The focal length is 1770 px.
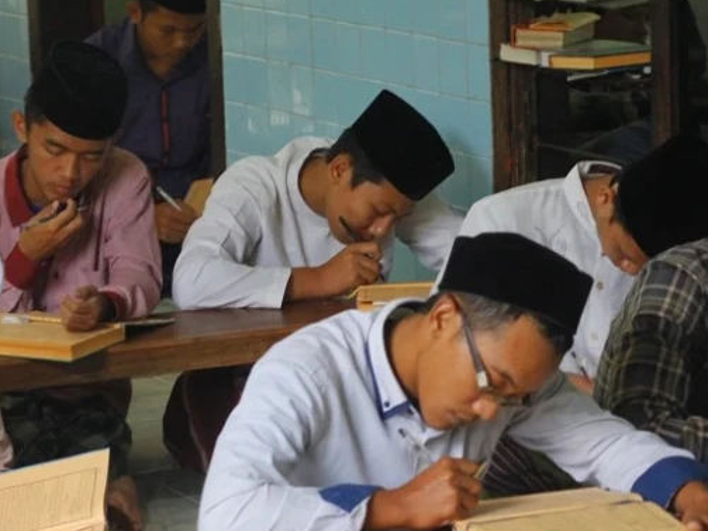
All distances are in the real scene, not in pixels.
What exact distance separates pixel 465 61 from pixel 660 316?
2.28 meters

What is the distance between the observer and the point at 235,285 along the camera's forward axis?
4.52 m

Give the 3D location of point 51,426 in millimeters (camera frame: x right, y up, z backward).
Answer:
(-772, -410, -4547)

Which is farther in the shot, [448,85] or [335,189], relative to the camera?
[448,85]

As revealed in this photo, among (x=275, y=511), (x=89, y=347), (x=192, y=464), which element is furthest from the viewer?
(x=192, y=464)

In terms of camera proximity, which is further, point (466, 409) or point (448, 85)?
point (448, 85)

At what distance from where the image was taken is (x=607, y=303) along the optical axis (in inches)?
165

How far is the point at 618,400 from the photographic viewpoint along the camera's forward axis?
3.21 m

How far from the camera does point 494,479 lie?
337 centimetres

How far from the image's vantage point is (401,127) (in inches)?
176

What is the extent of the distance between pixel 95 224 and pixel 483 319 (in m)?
2.24

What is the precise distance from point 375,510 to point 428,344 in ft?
0.90

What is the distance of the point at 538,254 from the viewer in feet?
8.61

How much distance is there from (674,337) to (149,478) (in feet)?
8.44

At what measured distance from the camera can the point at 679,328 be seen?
3.23 meters

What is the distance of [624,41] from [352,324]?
2321 mm

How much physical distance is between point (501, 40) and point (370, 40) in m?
0.76

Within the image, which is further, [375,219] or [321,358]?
[375,219]

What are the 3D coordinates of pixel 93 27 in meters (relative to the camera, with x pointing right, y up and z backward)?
(-1.24, 1.13, -8.46)

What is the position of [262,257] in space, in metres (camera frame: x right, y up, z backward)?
(-0.25, 0.02, -4.76)

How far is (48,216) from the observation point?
4484 mm

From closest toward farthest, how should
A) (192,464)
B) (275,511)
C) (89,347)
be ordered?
(275,511) < (89,347) < (192,464)

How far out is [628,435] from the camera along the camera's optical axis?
2968 mm
